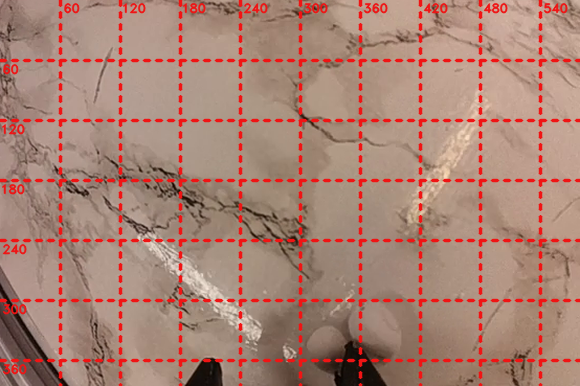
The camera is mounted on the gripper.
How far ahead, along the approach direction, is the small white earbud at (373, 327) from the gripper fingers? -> 0.5 inches
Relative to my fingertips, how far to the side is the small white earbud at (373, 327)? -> right by 1.2 inches
